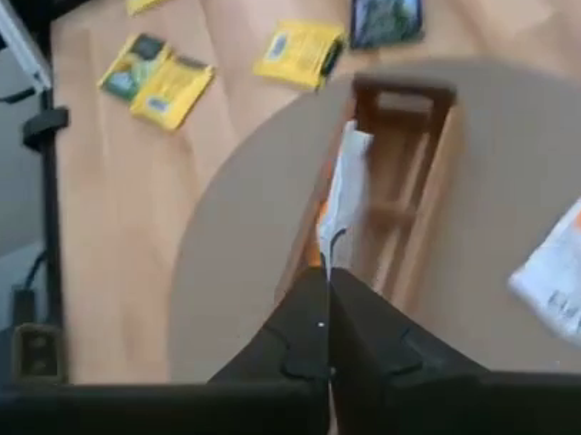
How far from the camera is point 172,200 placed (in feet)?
1.350

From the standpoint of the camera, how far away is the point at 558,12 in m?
0.357

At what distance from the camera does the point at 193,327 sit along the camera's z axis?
1.181 feet

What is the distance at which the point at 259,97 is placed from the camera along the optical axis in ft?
1.378

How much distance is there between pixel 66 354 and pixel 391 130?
0.325 metres

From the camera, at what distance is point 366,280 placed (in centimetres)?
32.3

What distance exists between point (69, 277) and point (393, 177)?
0.300 m

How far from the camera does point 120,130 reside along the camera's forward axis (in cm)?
46.3

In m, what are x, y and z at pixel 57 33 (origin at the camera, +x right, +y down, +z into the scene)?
(-0.287, -0.227, 0.556)

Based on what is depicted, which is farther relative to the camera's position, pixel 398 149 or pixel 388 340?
pixel 398 149

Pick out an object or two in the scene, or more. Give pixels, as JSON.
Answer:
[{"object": "small orange-and-white paper tea packet", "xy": [339, 196]}]

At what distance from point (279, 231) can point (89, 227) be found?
0.632 feet

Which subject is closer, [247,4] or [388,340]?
[388,340]

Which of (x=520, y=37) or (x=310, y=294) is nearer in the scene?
(x=310, y=294)

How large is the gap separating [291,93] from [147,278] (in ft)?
0.670

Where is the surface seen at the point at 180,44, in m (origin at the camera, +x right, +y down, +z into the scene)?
(-0.116, -0.181, 0.479)

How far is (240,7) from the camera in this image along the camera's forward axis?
46.8 centimetres

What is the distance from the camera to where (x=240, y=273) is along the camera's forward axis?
0.363 metres
